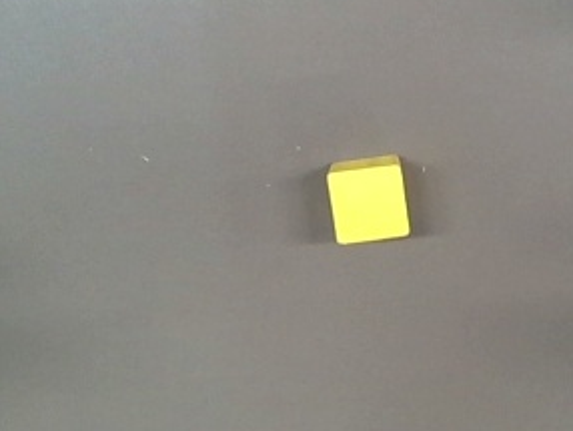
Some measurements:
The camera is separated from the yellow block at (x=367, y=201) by 51.4 cm.
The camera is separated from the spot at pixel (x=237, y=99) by 55.8 cm.
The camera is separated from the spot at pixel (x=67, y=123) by 57.6 cm.
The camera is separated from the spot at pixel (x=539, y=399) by 58.4 cm.
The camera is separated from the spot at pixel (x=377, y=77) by 54.4 cm.
